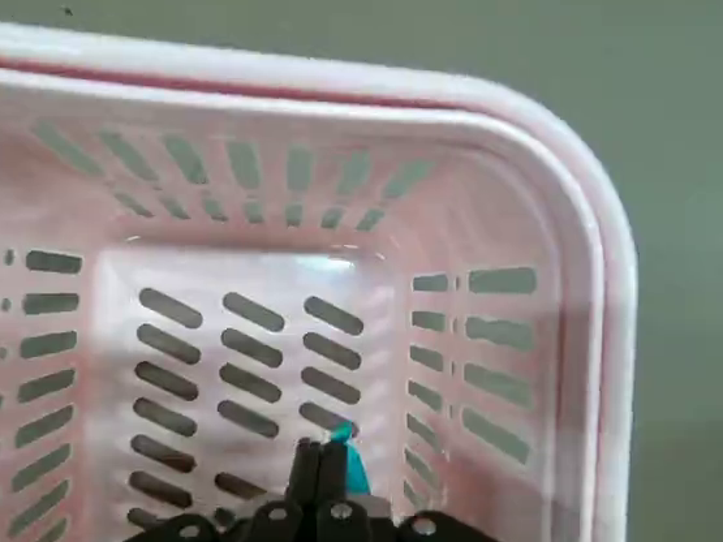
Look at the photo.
Question: Tell me if point (352,527) is farther away than point (437,223). True or false?
Answer: false

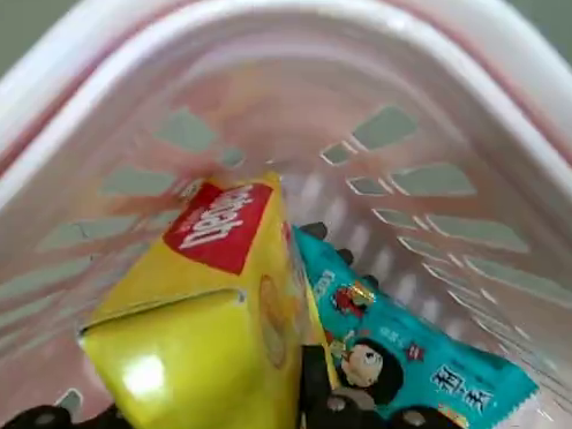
Question: Tell me if point (55,2) is farther away than point (20,129). True or false?
Answer: true

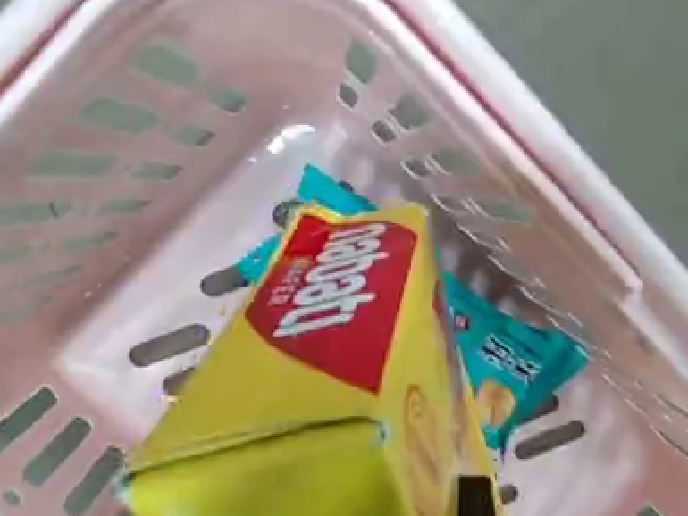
Question: Tell me if the small teal packet at (506,347) is farther away than point (622,320). True or false?
Answer: true

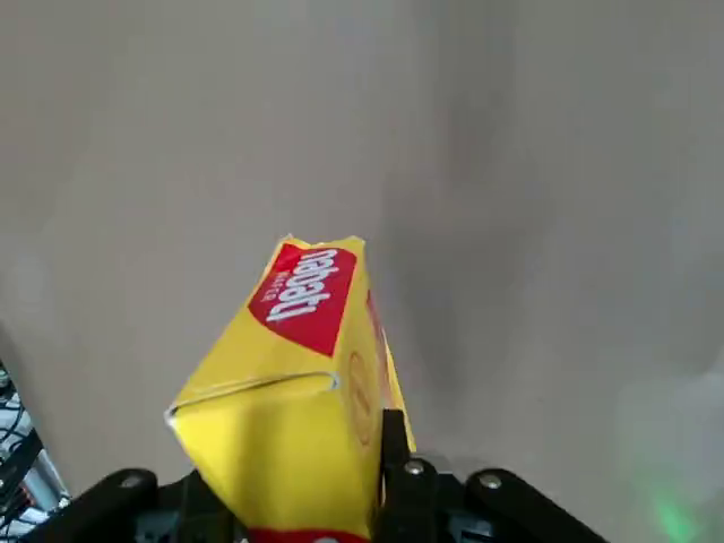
Question: Tell me if the pack at (300,373) is farther away than point (117,360). True or false?
Answer: false

